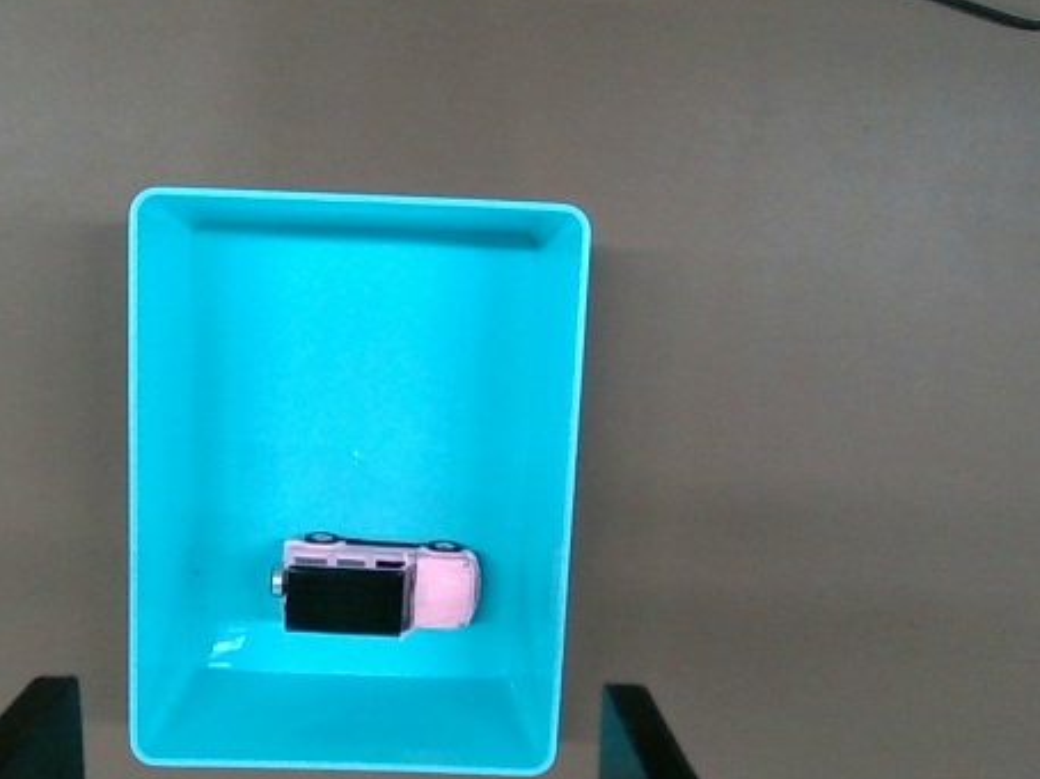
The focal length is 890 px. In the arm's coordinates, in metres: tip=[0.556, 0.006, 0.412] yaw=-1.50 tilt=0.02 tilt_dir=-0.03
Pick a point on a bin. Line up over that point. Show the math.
Bin: at (353, 207)
Spot straight below the gripper: (382, 412)
Gap right in the picture ≈ -0.012 m
Gap up in the picture ≈ 0.123 m
Picture right, in the arm's axes = (cos(yaw), sin(yaw)) = (cos(-1.50), sin(-1.50)) = (0.071, -0.997)
Picture up, in the arm's axes = (-sin(yaw), cos(yaw)) = (0.997, 0.071)
Move = gap right · picture right + gap up · picture up = -0.012 · (0.071, -0.997) + 0.123 · (0.997, 0.071) = (0.122, 0.021) m
Goal = tip + move = (0.556, 0.006) + (0.122, 0.021) = (0.678, 0.027) m
Distance to move = √(0.122² + 0.021²) = 0.124 m
Lined up before moving (within 0.02 m)? 0.124 ≥ 0.02, so no
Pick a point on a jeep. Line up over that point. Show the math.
Jeep: at (376, 589)
Spot straight below the gripper: (382, 412)
Gap right in the picture ≈ -0.004 m
Gap up in the picture ≈ -0.102 m
Picture right, in the arm's axes = (cos(yaw), sin(yaw)) = (cos(-1.50), sin(-1.50)) = (0.071, -0.997)
Picture up, in the arm's axes = (-sin(yaw), cos(yaw)) = (0.997, 0.071)
Move = gap right · picture right + gap up · picture up = -0.004 · (0.071, -0.997) + (-0.102) · (0.997, 0.071) = (-0.102, -0.003) m
Goal = tip + move = (0.556, 0.006) + (-0.102, -0.003) = (0.454, 0.003) m
Distance to move = √((-0.102)² + (-0.003)²) = 0.102 m
Lined up before moving (within 0.02 m)? 0.102 ≥ 0.02, so no
